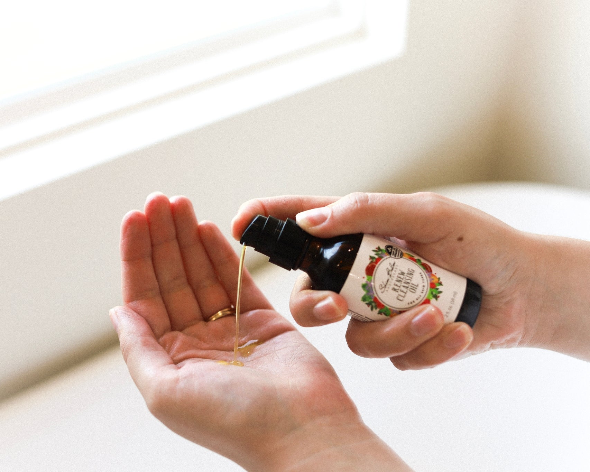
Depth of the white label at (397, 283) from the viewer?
approximately 470 millimetres
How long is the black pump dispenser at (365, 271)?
approximately 133 millimetres
